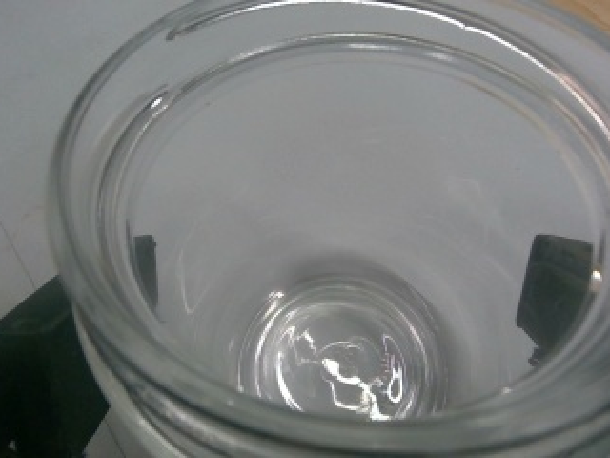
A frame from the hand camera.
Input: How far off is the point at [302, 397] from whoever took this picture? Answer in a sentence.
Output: The point at [302, 397] sits about 4.7 inches away.
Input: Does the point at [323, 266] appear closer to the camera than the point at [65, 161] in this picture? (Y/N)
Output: Y
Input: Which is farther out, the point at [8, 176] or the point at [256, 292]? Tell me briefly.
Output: Looks like the point at [8, 176].
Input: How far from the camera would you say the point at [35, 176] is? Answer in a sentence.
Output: The depth is 7.5 inches.
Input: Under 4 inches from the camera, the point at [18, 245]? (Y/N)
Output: N
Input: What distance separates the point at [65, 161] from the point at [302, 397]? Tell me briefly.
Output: Roughly 6.1 inches.
